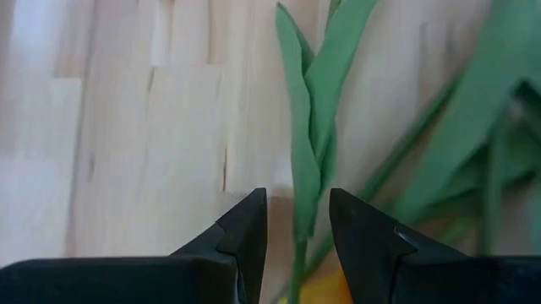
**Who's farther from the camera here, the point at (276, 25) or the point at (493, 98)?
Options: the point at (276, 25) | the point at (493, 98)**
the point at (276, 25)

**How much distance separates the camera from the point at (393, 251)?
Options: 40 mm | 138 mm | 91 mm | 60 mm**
60 mm

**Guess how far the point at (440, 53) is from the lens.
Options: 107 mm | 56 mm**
107 mm

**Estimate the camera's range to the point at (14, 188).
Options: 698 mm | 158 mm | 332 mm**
158 mm

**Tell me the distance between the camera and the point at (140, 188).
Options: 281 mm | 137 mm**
137 mm

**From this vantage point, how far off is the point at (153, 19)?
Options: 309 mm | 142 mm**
142 mm

